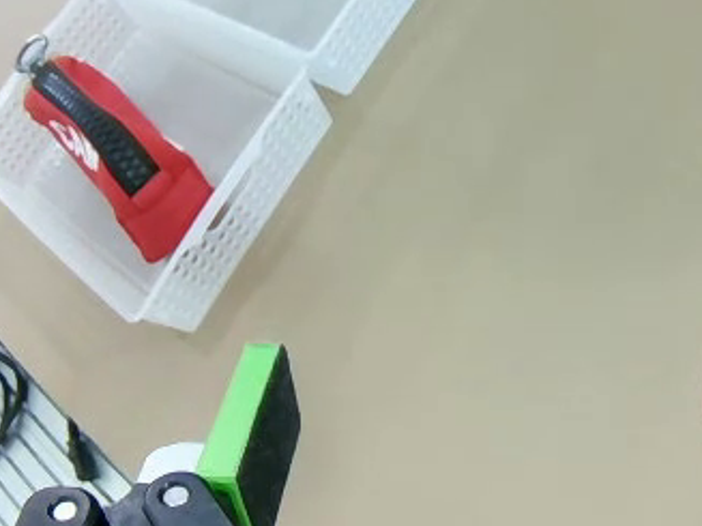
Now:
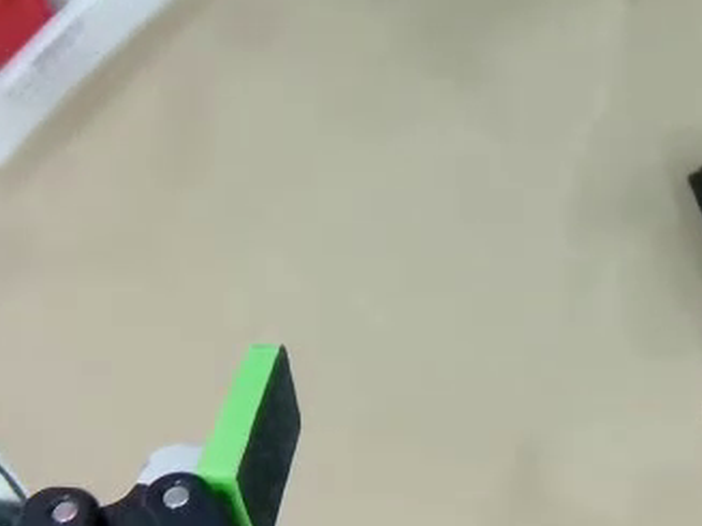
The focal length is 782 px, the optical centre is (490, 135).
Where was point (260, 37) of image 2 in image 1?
[397, 160]
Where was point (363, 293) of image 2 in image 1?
[546, 336]
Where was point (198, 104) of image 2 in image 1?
[360, 228]
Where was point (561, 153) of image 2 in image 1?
[676, 172]
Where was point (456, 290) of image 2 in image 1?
[624, 310]
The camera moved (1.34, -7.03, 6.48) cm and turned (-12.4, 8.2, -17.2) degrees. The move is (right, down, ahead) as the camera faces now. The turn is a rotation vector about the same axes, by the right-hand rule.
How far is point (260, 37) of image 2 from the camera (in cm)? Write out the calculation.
Same point in image 1: (397, 160)
Lens distortion: too large to triangulate
Depth by eye ~ 46.5 cm
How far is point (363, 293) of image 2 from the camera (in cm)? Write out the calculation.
Same point in image 1: (546, 336)
Lens distortion: small
With the camera's turn undone = (546, 336) rotated by (12.4, -8.2, 17.2) degrees = (400, 156)
Disparity in y = 156 - 293 = -137 px
Pixels from centre = 156 - 135 = 21 px
Depth = (focal length * move down - pixels from centre * move ahead) / disparity = (782 * (-7.03) - 21 * 6.48) / (-137) = (-5497.46 - 136.08) / (-137) = -5633.54 / (-137) = 41.1 cm
